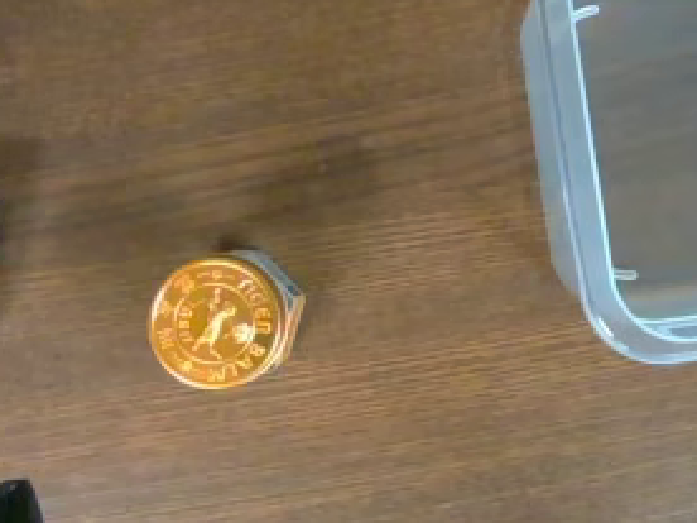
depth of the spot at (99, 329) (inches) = 12
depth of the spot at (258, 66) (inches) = 12
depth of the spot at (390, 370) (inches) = 12
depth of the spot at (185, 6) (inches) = 12
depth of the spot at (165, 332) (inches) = 10
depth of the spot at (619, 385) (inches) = 11
